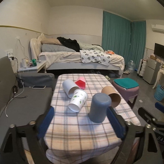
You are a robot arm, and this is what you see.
Nearer to camera: the grey-blue cup at (100, 108), or the plain white cup at (69, 88)?
=> The grey-blue cup.
If I drew a straight line from the grey-blue cup at (100, 108) to pixel (32, 62), how long would it be?
=> Around 111.0 cm.
distance from camera to the table at (80, 136)?
=> Around 21.2 cm.
What's the z-distance of pixel (23, 37) from the camera?
=> Around 91.2 cm.
Would you say pixel (84, 107) sits under 19 cm away from the camera?
=> No.
Estimate the distance from the camera to pixel (58, 60).
=> Around 148.2 cm.
